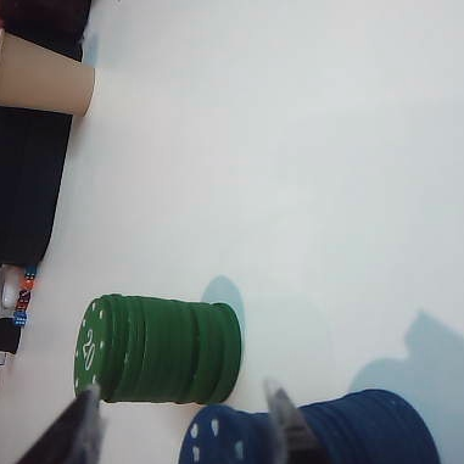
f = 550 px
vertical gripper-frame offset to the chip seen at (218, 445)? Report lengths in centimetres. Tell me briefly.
A correction of 3.0 cm down.
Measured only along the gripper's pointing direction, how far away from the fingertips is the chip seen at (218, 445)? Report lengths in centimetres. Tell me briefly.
Still 0.9 cm.
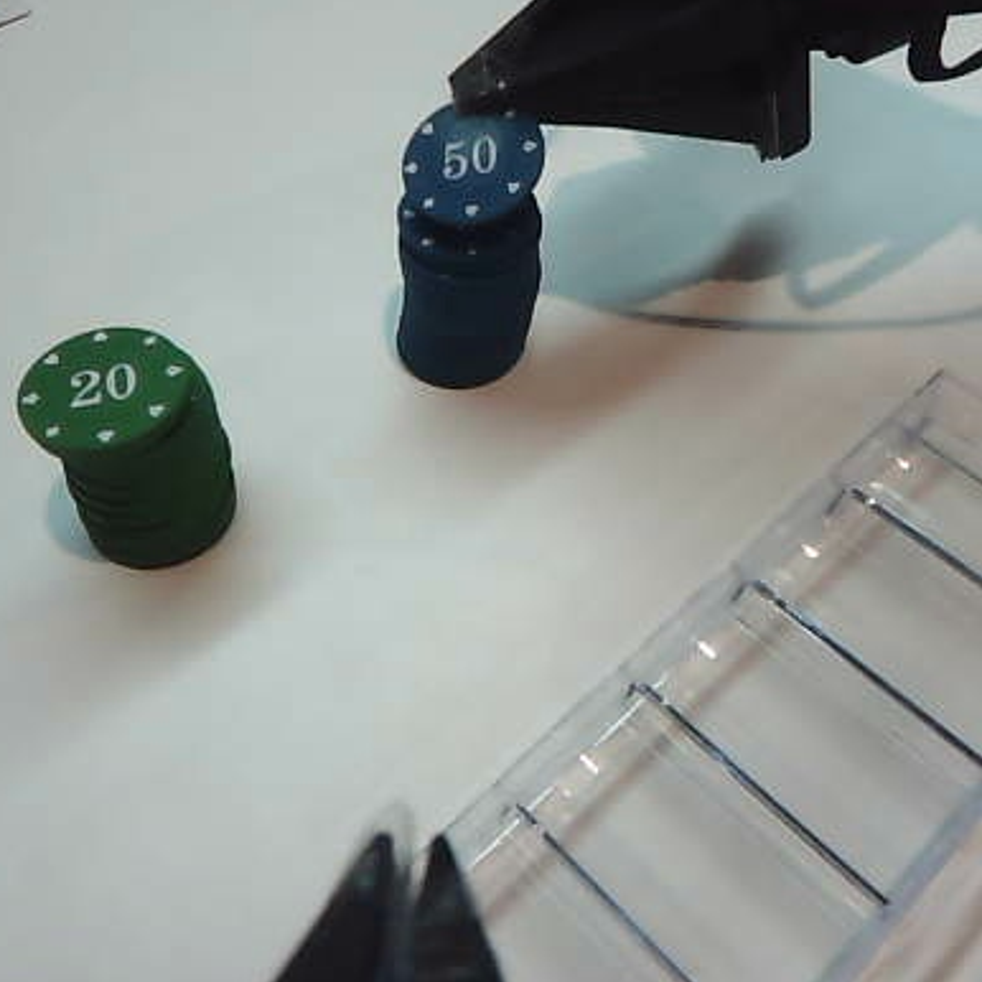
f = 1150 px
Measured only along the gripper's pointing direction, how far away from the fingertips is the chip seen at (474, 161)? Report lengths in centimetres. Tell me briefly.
Still 22.5 cm.
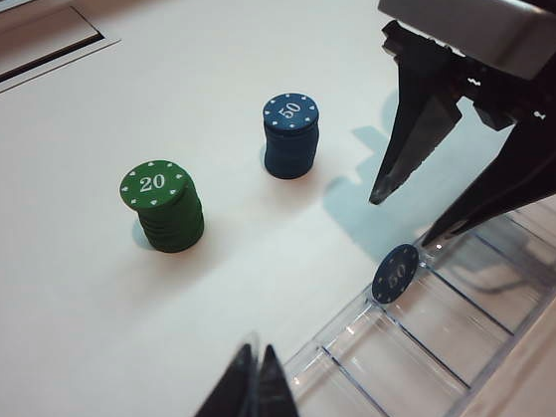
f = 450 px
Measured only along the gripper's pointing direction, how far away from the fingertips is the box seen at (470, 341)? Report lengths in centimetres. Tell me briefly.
Still 11.4 cm.
